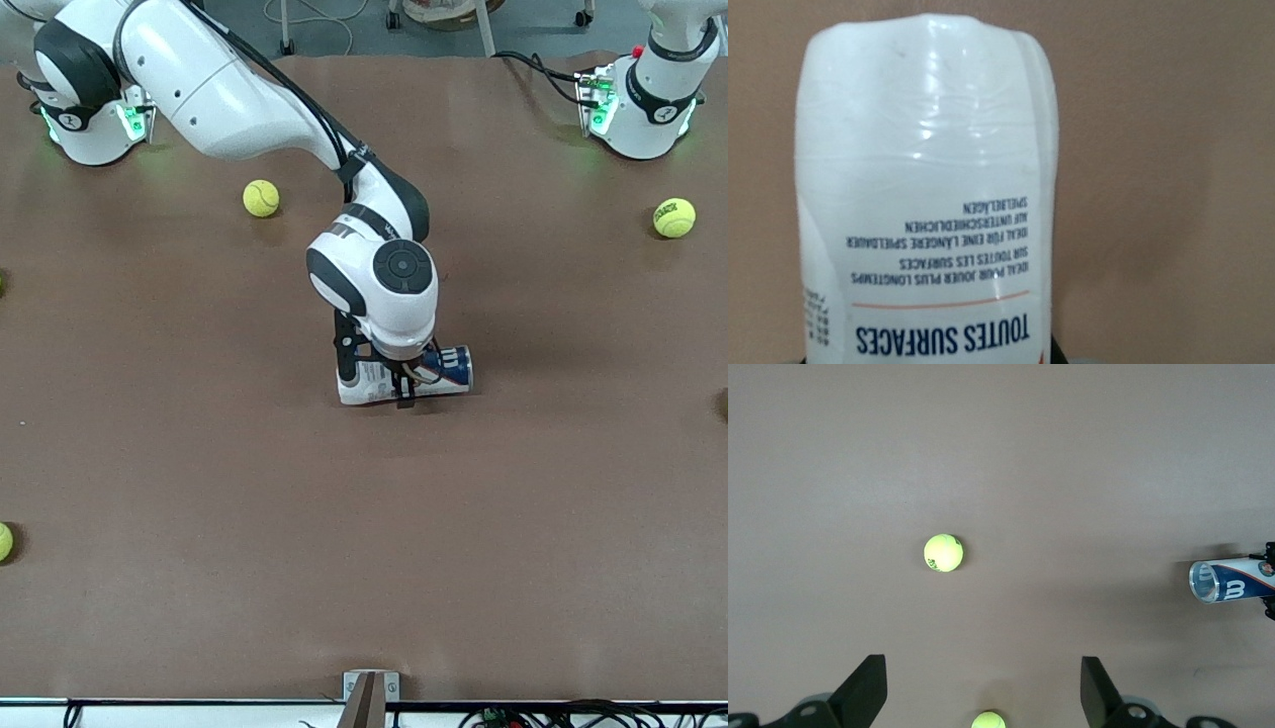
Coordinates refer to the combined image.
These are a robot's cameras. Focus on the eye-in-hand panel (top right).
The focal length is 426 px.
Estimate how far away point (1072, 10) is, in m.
0.160
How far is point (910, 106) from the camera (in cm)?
9.2
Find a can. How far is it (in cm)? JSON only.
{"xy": [929, 208], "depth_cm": 9.1}
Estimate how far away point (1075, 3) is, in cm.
16.0
